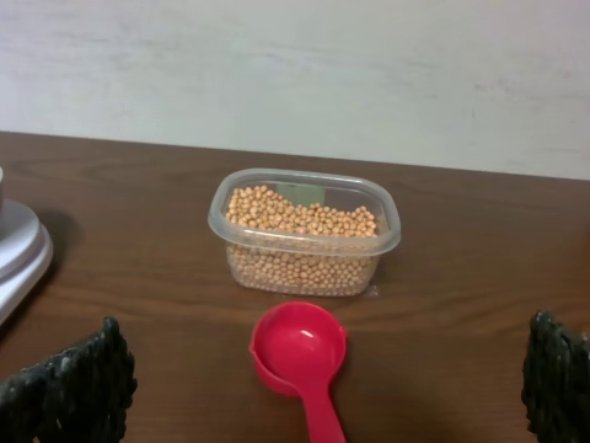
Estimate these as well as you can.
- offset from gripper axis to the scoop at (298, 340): left 0.017 meters; down 0.128 meters
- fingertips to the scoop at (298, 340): 0.201 meters
